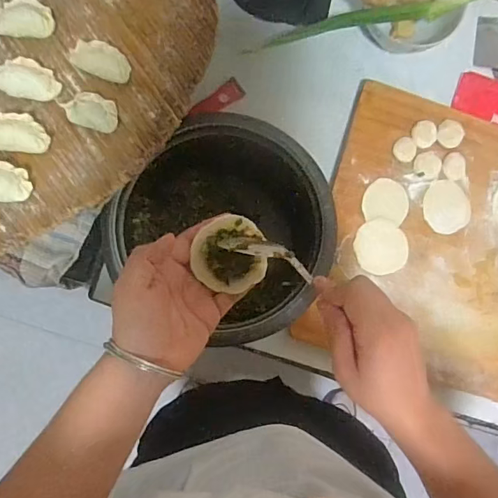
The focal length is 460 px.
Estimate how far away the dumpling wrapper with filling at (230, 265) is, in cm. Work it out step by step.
Edge pixels: (228, 213), (228, 295)
True span ≈ 6.7 cm
Span in the image = 295 - 213 = 82 px
Distance from the camera = focal length × true span / span in the image = 460 × 6.7 / 82 = 37.6 cm
